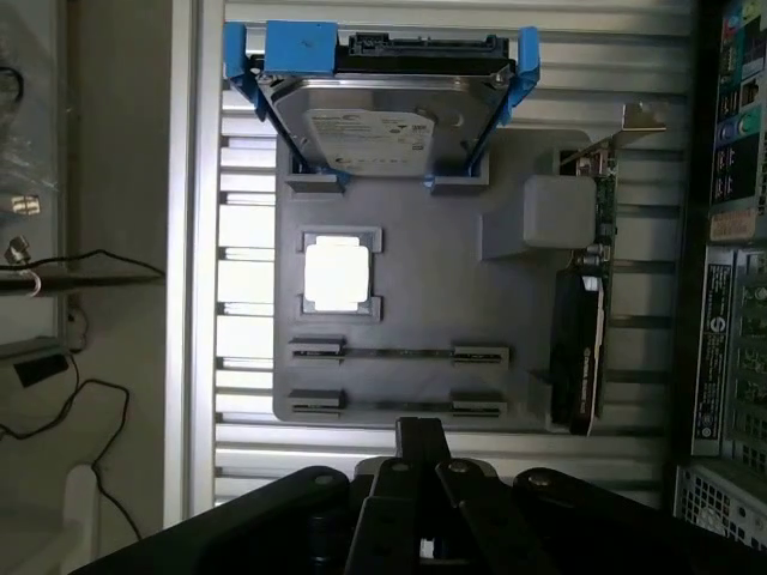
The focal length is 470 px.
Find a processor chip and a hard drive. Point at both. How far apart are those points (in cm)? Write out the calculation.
Processor chip: pixel (337, 271), depth: about 31.5 cm
Hard drive: pixel (384, 133), depth: about 23.1 cm
Gap in the image plane: about 7.1 cm
Depth gap = 31.5 - 23.1 = 8.4 cm
Distance = sqrt(gap in the image plane^2 + depth gap^2) = sqrt(7.1^2 + 8.4^2) = 11.0 cm
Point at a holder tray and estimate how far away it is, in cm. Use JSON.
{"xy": [408, 301], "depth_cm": 32.7}
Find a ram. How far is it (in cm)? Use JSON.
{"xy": [398, 352], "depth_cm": 32.8}
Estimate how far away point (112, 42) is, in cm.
115.7
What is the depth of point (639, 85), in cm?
32.8
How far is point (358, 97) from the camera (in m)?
0.191
